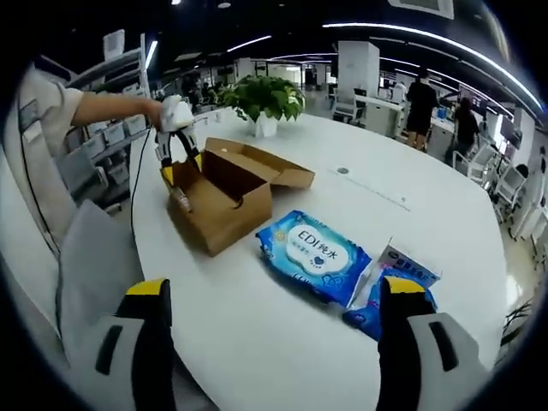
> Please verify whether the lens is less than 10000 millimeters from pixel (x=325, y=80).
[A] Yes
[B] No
[A] Yes
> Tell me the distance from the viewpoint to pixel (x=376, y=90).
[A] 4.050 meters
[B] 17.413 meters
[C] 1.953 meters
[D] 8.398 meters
[A] 4.050 meters
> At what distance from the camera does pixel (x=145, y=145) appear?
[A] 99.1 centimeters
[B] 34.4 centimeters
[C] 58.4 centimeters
[A] 99.1 centimeters
